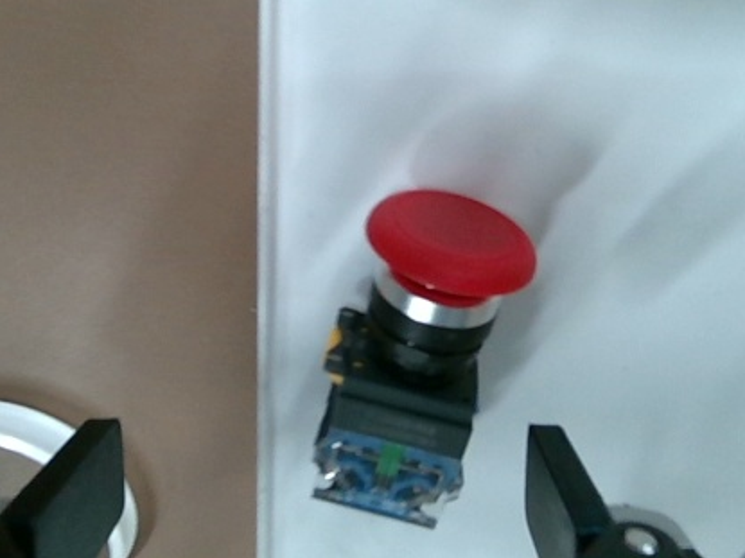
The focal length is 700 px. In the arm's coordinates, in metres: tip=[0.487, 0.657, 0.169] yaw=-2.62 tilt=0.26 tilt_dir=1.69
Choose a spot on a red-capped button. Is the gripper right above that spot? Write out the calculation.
Red-capped button: pixel (453, 250)
Where the gripper would land: (335, 420)
Gap right in the image ≈ 0.026 m
Gap up in the image ≈ 0.047 m
Image right, in the arm's axes = (cos(yaw), sin(yaw)) = (cos(-2.62), sin(-2.62)) = (-0.867, -0.498)
Image up, in the arm's axes = (-sin(yaw), cos(yaw)) = (0.498, -0.867)
Move = gap right × image right + gap up × image up = 0.026 × (-0.867, -0.498) + 0.047 × (0.498, -0.867) = (0.001, -0.054) m
New position = tip + move = (0.487, 0.657) + (0.001, -0.054) = (0.488, 0.603) m
Length of the move = √(0.001² + (-0.054)²) = 0.054 m
Lined up (within 0.02 m)? 0.054 ≥ 0.02, so no
